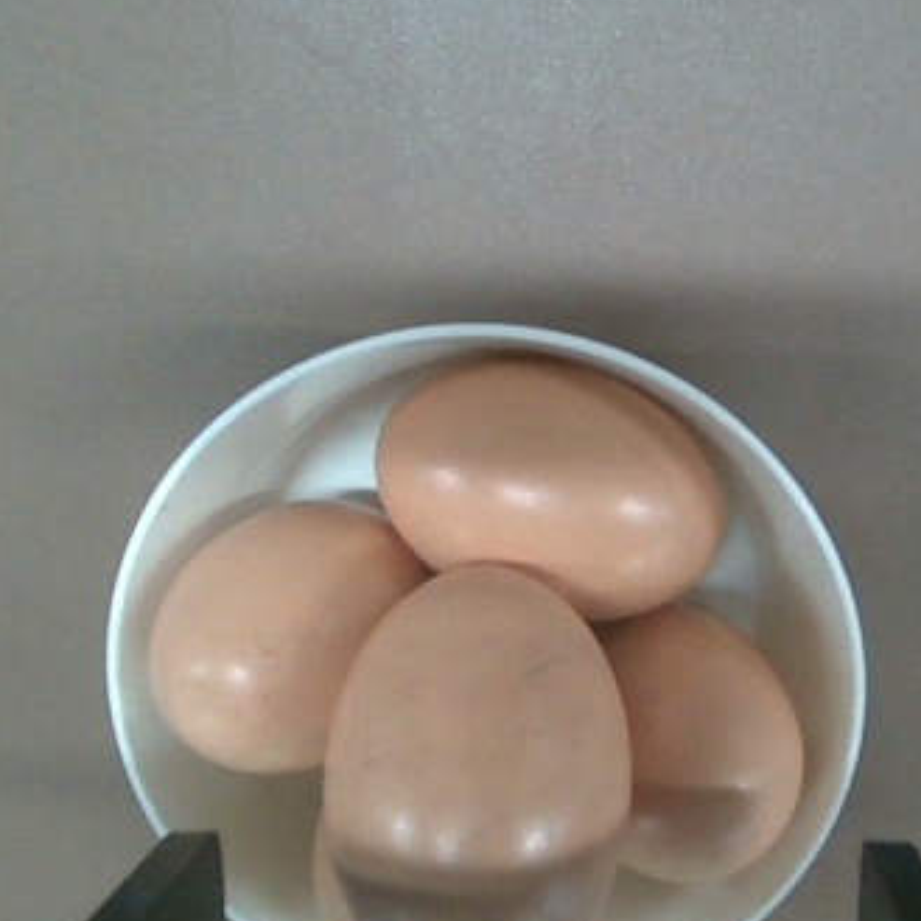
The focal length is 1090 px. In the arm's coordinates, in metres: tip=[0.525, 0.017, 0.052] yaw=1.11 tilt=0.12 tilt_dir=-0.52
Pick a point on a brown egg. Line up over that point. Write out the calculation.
Brown egg: at (538, 463)
Spot straight below the gripper: (551, 869)
Gap right in the image: about -0.001 m
Gap up in the image: about 0.061 m
Image right, in the arm's axes = (cos(yaw), sin(yaw)) = (cos(1.11), sin(1.11)) = (0.445, 0.896)
Image up, in the arm's axes = (-sin(yaw), cos(yaw)) = (-0.896, 0.445)
Move = gap right * image right + gap up * image up = -0.001 * (0.445, 0.896) + 0.061 * (-0.896, 0.445) = (-0.055, 0.026) m
Target = tip + move = (0.525, 0.017) + (-0.055, 0.026) = (0.470, 0.043) m
Length of the move = sqrt((-0.055)^2 + 0.026^2) = 0.061 m
Already lined up (within 0.02 m)? 0.061 >= 0.02, so no
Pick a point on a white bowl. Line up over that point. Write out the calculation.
White bowl: at (295, 440)
Spot straight below the gripper: (551, 869)
Gap right in the image: about -0.043 m
Gap up in the image: about 0.060 m
Image right, in the arm's axes = (cos(yaw), sin(yaw)) = (cos(1.11), sin(1.11)) = (0.445, 0.896)
Image up, in the arm's axes = (-sin(yaw), cos(yaw)) = (-0.896, 0.445)
Move = gap right * image right + gap up * image up = -0.043 * (0.445, 0.896) + 0.060 * (-0.896, 0.445) = (-0.073, -0.012) m
Target = tip + move = (0.525, 0.017) + (-0.073, -0.012) = (0.452, 0.005) m
Length of the move = sqrt((-0.073)^2 + (-0.012)^2) = 0.074 m
Already lined up (within 0.02 m)? 0.074 >= 0.02, so no
